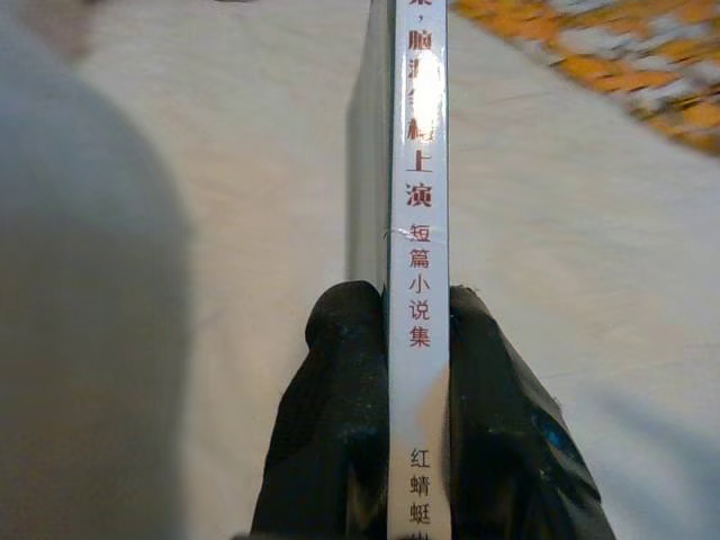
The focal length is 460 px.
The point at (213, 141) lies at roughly 511 mm from the camera.
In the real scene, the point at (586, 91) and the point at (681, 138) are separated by 152 mm, point to point.
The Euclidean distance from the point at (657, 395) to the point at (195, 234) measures 385 mm.
